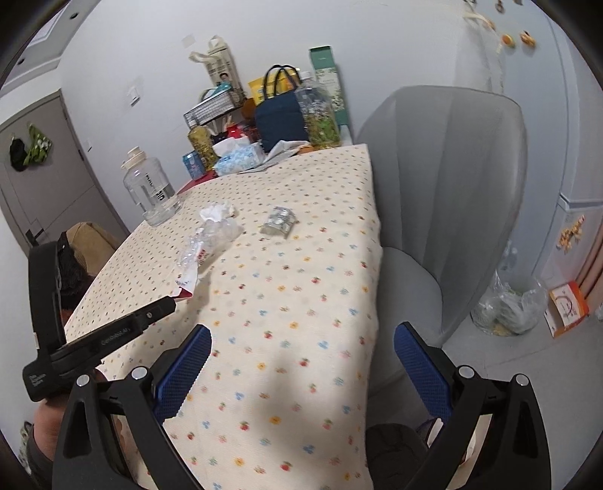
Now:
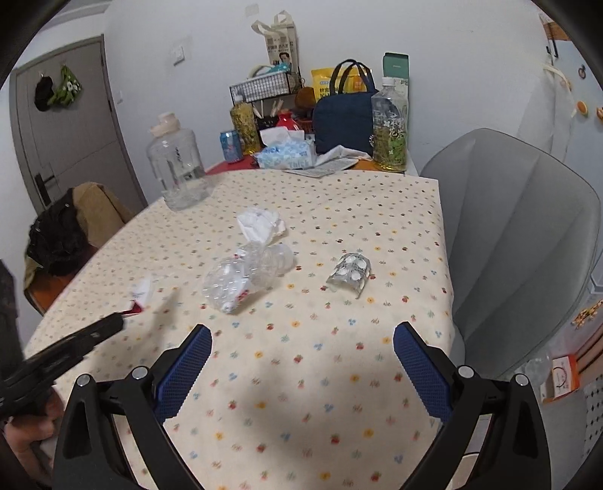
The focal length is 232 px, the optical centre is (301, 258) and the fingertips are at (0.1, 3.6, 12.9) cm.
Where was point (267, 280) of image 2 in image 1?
[221, 244]
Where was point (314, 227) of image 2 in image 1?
[257, 204]
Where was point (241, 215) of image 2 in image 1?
[202, 210]
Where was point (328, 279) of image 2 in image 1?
[262, 229]
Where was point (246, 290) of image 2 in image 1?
[203, 250]
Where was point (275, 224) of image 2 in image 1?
[226, 208]
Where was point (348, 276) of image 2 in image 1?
[273, 222]
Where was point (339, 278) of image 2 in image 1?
[267, 226]
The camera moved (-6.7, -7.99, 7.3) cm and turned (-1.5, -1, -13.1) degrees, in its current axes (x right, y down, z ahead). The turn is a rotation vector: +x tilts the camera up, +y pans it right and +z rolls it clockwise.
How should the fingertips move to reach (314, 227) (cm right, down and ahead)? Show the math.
In image 1: (257, 204)
Lens distortion: small
With the camera's turn undone = (257, 204) rotated by (1.5, 1, 13.1) degrees = (275, 190)
Parallax in x = 275 - 314 = -39 px
Pixels from centre = 275 - 301 = -26 px
Depth = (focal length * move right - pixels from centre * move ahead) / parallax = (232 * (-6.7) - (-26) * 7.3) / (-39) = (-1554.4 - (-189.8)) / (-39) = -1364.6 / (-39) = 35.0 cm
Right of the camera = (x - centre x) * depth / focal length = (314 - 301) * 35.0 / 232 = 2.0 cm
Down from the camera = (y - centre y) * depth / focal length = (227 - 258) * 35.0 / 232 = -4.7 cm
From the fingertips = (right, down, depth) - fingertips = (2.0, -4.7, 35.0) - (0.1, 3.6, 12.9) = (1.9, -8.3, 22.1) cm
Between the fingers? no
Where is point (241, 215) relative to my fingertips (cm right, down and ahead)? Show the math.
In image 1: (202, 210)
Lens distortion: too large to triangulate
Depth ≈ 35.0 cm
Right of the camera ≈ -9.3 cm
Down from the camera ≈ -6.8 cm
From the fingertips = (right, down, depth) - fingertips = (-9.3, -6.8, 35.0) - (0.1, 3.6, 12.9) = (-9.4, -10.4, 22.1) cm
Between the fingers? no
